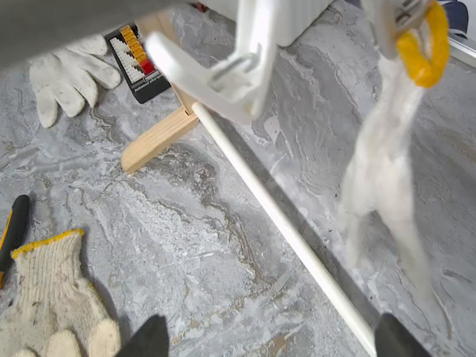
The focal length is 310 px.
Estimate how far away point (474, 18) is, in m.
0.393
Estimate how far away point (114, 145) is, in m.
0.399
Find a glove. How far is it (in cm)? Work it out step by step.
Position in the image: (63, 71)
Endpoints: (35, 94), (108, 64)
Size in the image = sqrt((108 - 35)^2 + (94 - 64)^2) = 79 px
True size: about 11.5 cm
Distance from the camera = focal length * true size / size in the image = 310 * 11.5 / 79 = 45.1 cm
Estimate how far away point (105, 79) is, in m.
0.453
